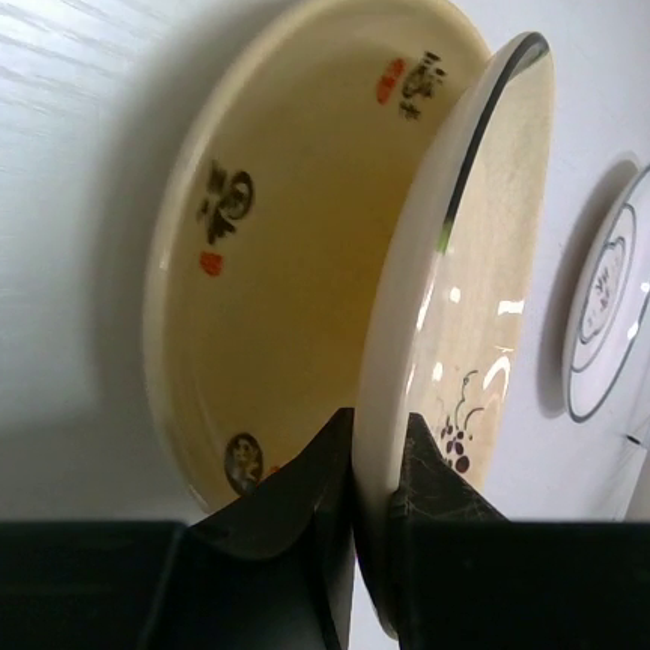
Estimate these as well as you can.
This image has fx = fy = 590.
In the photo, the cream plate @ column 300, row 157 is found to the left of the gripper.
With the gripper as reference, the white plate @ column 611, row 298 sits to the right.
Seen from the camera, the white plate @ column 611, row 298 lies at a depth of 43.0 centimetres.
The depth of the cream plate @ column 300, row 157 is 14.3 centimetres.
